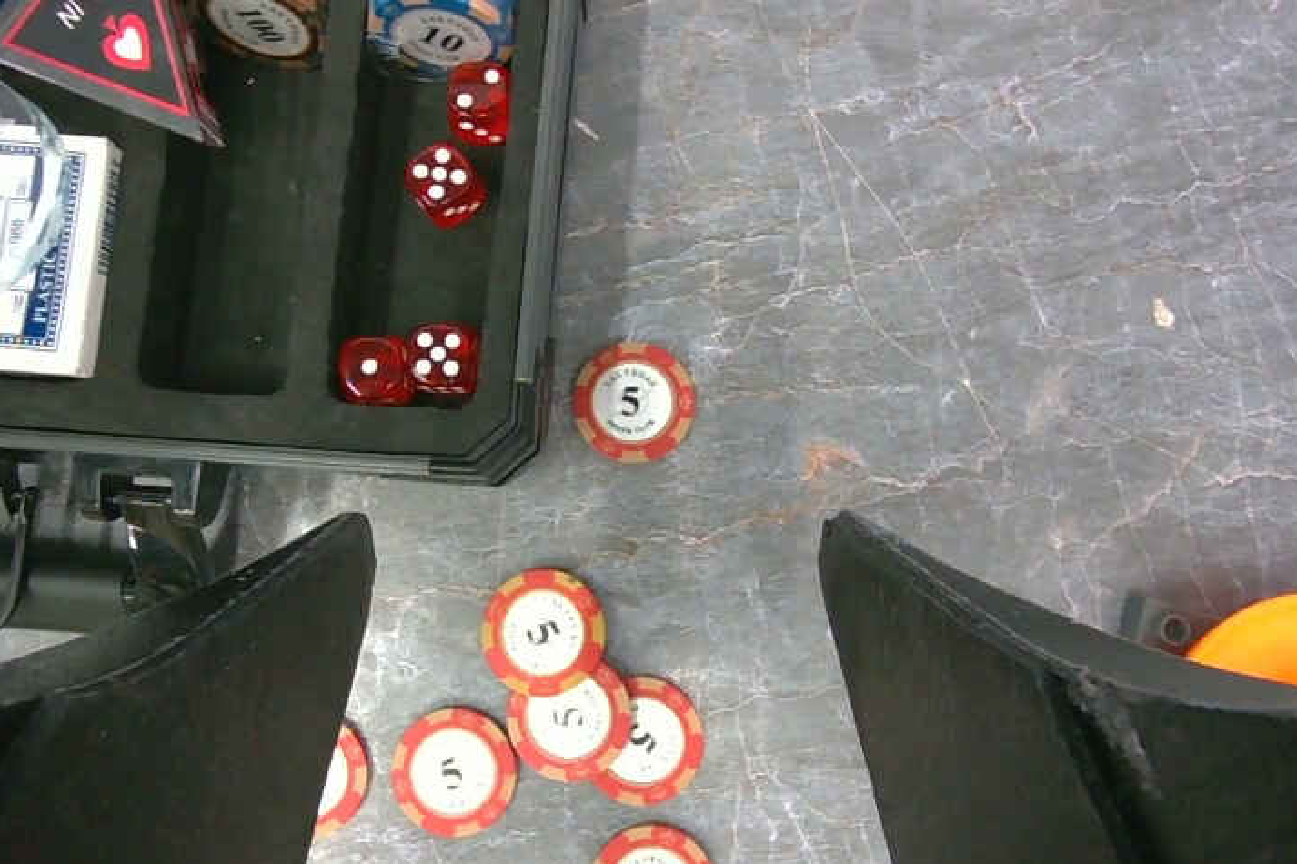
How far should the jaws open to grab the red-and-white chip near (455, 759)?
A) 0.040 meters B) 0.019 meters
A
Exceeds 0.02 meters in width: the top chip near (546, 628)?
A) No B) Yes
B
Which is nearer to the camera, would you say: the blue-backed card deck near (26, 331) or the red-and-white chip near (455, 759)?
A) the blue-backed card deck B) the red-and-white chip
A
What's the as-the-crow-flies distance from the top chip near (546, 628) to the blue-backed card deck near (26, 331)?
A) 0.059 meters B) 0.035 meters C) 0.167 meters D) 0.099 meters
C
Tell me the distance between the red-and-white chip near (455, 759) and the red-white chip near (653, 772).
A) 0.111 meters B) 0.063 meters C) 0.196 meters D) 0.346 meters
B
